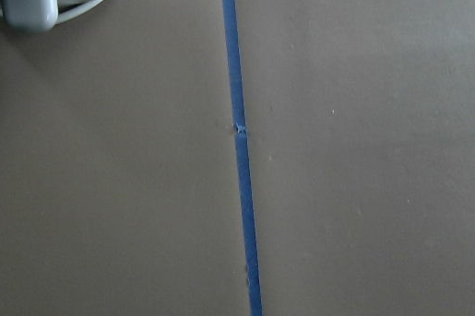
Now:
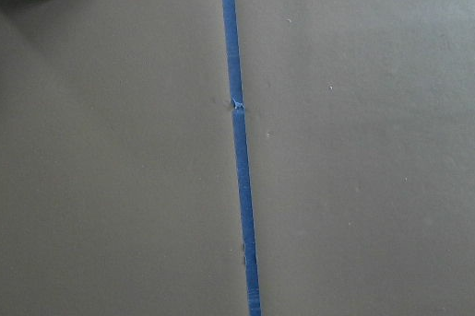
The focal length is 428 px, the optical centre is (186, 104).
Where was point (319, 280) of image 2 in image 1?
[321, 302]
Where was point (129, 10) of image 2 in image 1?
[132, 36]
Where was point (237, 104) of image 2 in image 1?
[240, 128]
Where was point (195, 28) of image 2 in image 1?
[198, 53]
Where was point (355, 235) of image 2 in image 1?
[357, 257]
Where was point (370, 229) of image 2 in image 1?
[372, 252]
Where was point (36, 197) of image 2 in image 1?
[41, 221]
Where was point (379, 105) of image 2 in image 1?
[380, 129]
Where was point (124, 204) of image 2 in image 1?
[128, 228]
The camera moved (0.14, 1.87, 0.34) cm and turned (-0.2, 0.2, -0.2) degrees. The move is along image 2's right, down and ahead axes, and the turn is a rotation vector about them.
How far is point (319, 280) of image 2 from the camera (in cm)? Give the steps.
Match in image 1: (321, 302)
Lens distortion: small
Without the rotation = (321, 302) rotated by (0.2, -0.2, 0.2) degrees = (318, 300)
Disparity in y = 300 − 280 = 20 px
Pixels from centre = 300 − 104 = 196 px
Depth = (focal length × move down − pixels from centre × move ahead) ÷ disparity = (428 × 1.87 − 196 × 0.34) ÷ 20 = (800.36 − 66.64) ÷ 20 = 733.72 ÷ 20 = 36.7 cm
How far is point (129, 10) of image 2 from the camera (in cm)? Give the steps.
Match in image 1: (132, 36)
Lens distortion: small
Without the rotation = (132, 36) rotated by (0.2, -0.2, 0.2) degrees = (131, 34)
Disparity in y = 34 − 10 = 24 px
Pixels from centre = 34 − 104 = -70 px
Depth = (focal length × move down − pixels from centre × move ahead) ÷ disparity = (428 × 1.87 − (-70) × 0.34) ÷ 24 = (800.36 − (-23.8)) ÷ 24 = 824.16 ÷ 24 = 34.3 cm
